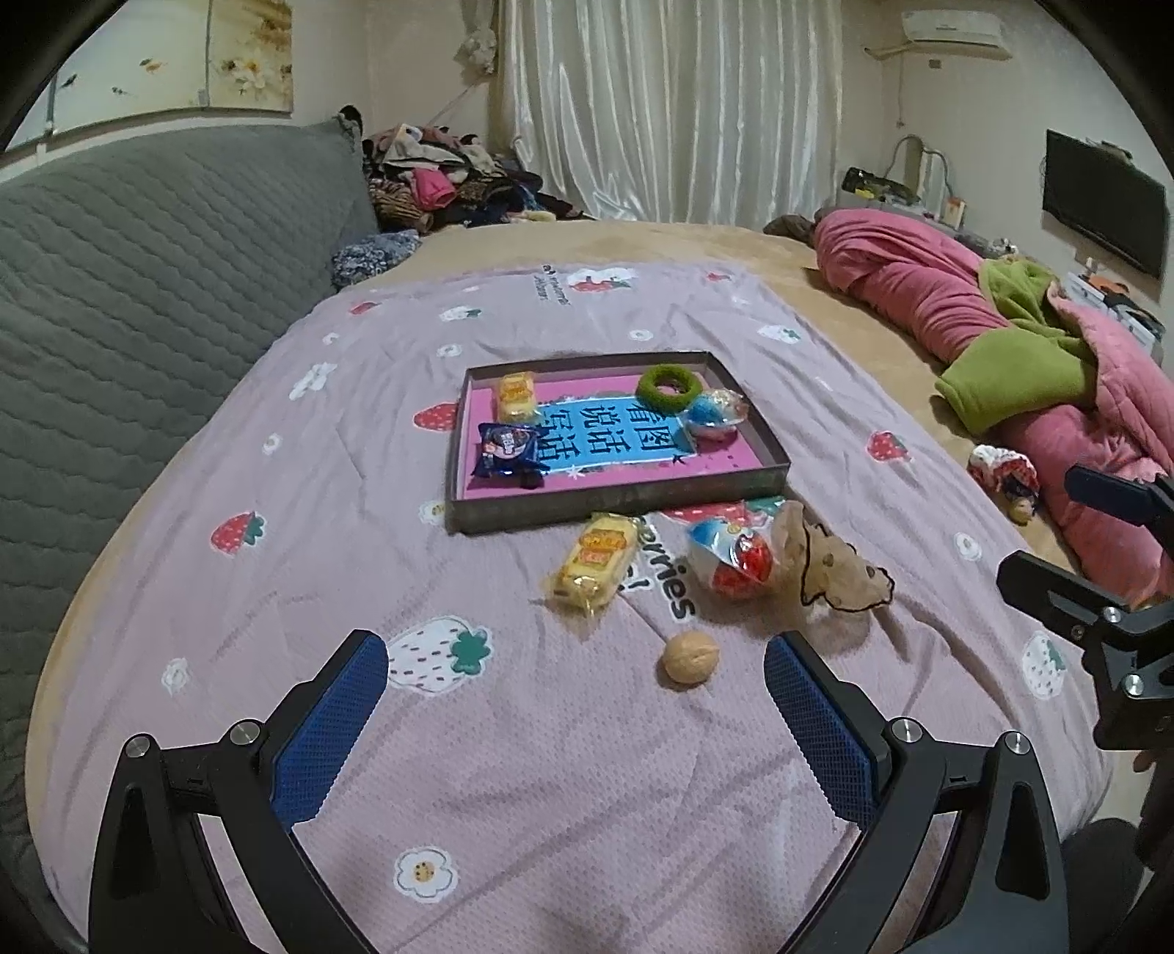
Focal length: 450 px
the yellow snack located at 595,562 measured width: 0.04 metres
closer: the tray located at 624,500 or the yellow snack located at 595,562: The yellow snack
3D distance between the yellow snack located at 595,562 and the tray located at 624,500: 0.08 metres
